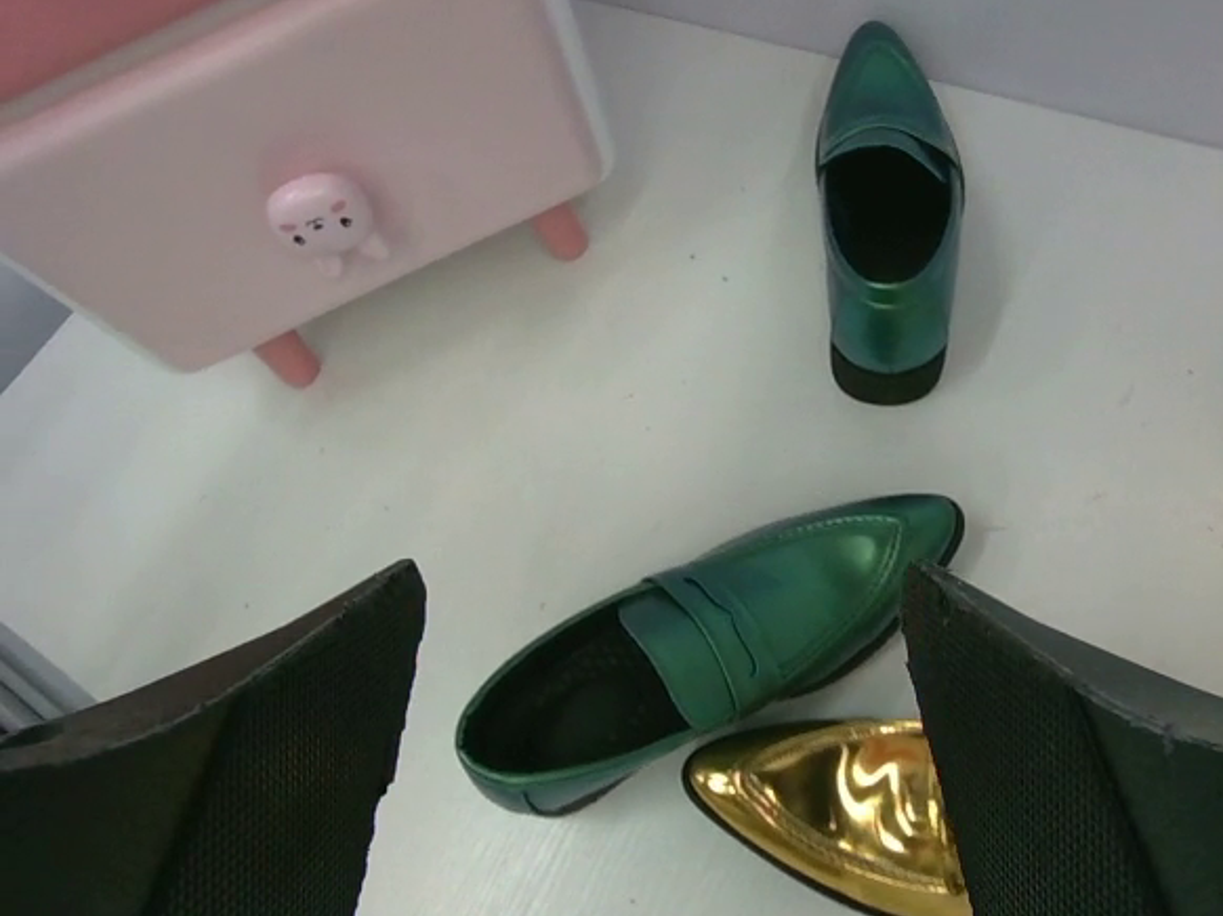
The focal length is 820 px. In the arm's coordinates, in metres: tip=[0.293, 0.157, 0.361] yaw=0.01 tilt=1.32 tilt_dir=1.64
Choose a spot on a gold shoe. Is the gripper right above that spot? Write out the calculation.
Gold shoe: at (837, 801)
Where the gripper would land: (781, 762)
Error right in the image ≈ 0.026 m
Error up in the image ≈ -0.018 m
Image right, in the arm's axes = (cos(yaw), sin(yaw)) = (cos(0.01), sin(0.01)) = (1.000, 0.010)
Image up, in the arm's axes = (-sin(yaw), cos(yaw)) = (-0.010, 1.000)
Move = error right * image right + error up * image up = 0.026 * (1.000, 0.010) + (-0.018) * (-0.010, 1.000) = (0.026, -0.018) m
Target = tip + move = (0.293, 0.157) + (0.026, -0.018) = (0.319, 0.139) m
Length of the move = sqrt(0.026^2 + (-0.018)^2) = 0.032 m
Lined up (within 0.02 m)? 0.032 >= 0.02, so no
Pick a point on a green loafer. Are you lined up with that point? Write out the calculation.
Green loafer: at (763, 622)
Where the gripper would land: (781, 762)
Error right in the image ≈ -0.003 m
Error up in the image ≈ 0.066 m
Image right, in the arm's axes = (cos(yaw), sin(yaw)) = (cos(0.01), sin(0.01)) = (1.000, 0.010)
Image up, in the arm's axes = (-sin(yaw), cos(yaw)) = (-0.010, 1.000)
Move = error right * image right + error up * image up = -0.003 * (1.000, 0.010) + 0.066 * (-0.010, 1.000) = (-0.004, 0.066) m
Target = tip + move = (0.293, 0.157) + (-0.004, 0.066) = (0.289, 0.223) m
Length of the move = sqrt((-0.004)^2 + 0.066^2) = 0.066 m
Lined up (within 0.02 m)? 0.066 >= 0.02, so no
